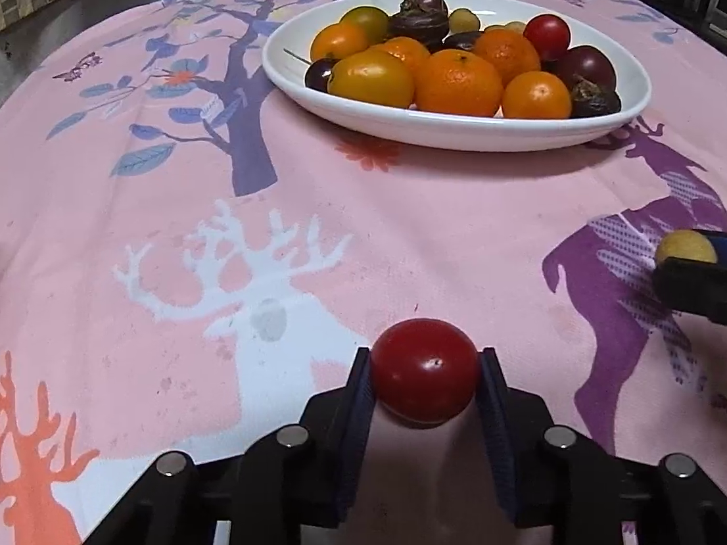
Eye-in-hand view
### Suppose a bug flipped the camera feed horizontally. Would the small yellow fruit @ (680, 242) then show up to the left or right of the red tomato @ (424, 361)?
left

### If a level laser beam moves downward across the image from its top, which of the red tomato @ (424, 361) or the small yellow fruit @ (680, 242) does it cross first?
the small yellow fruit

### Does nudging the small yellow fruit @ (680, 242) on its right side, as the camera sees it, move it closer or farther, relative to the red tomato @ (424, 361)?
closer

